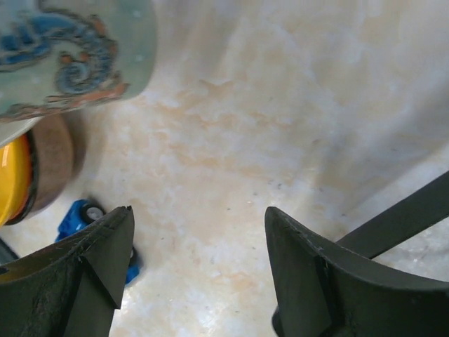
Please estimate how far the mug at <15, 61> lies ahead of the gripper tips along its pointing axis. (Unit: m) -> Close to 0.025 meters.
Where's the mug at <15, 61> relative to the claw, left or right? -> Left for the mug at <15, 61>.
